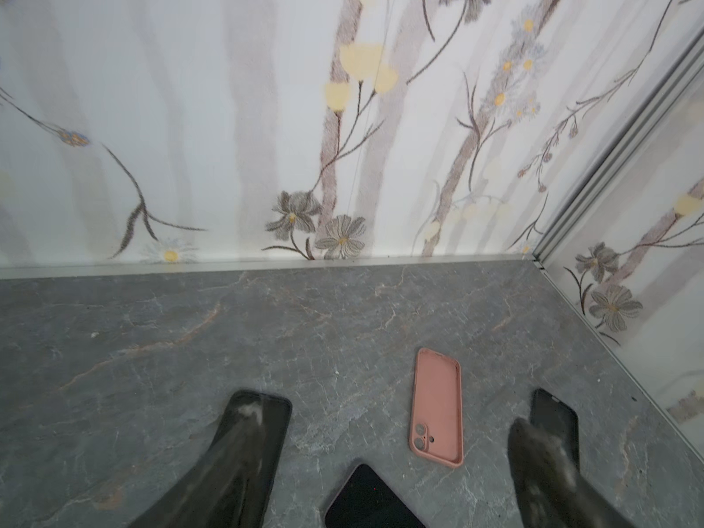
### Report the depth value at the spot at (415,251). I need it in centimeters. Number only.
67.4

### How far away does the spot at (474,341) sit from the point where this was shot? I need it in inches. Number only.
20.4

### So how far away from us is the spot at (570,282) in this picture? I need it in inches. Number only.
29.1

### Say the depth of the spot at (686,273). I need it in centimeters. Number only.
51.6

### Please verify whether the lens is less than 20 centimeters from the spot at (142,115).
No.

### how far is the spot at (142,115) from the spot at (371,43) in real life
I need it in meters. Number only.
0.297

